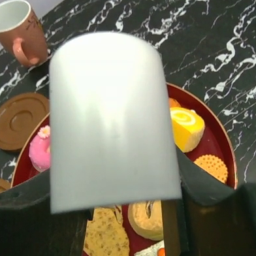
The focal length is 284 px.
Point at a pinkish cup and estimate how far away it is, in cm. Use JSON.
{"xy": [20, 29], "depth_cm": 45.5}
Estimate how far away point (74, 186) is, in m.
0.08
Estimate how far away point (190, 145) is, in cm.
36.3
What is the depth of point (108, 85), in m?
0.09
